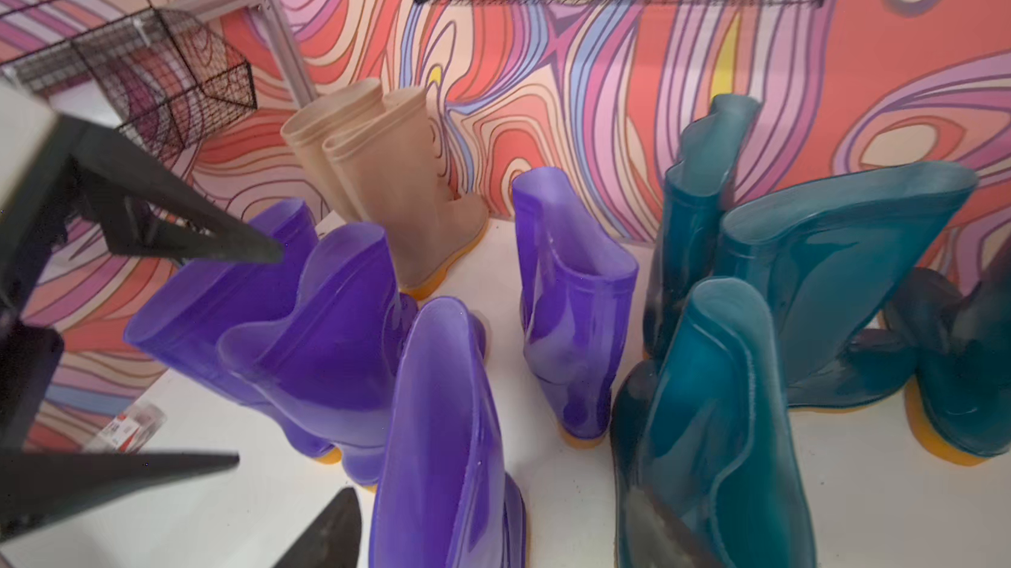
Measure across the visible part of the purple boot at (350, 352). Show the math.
Physical size ≈ 13.8 cm
Opposite edges: (292, 417), (403, 294)
Size in pixels = √((403 - 292)² + (417 - 294)²) = 166 px
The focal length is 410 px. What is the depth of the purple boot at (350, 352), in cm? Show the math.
Distance = focal length × physical size / size in pixels = 410 × 13.8 / 166 = 34.1 cm
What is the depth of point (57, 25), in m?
0.51
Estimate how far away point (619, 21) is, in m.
0.53
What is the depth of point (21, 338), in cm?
16.1
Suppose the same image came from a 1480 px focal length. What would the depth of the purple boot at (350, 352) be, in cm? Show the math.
Distance = focal length × physical size / size in pixels = 1480 × 13.8 / 166 = 123.0 cm
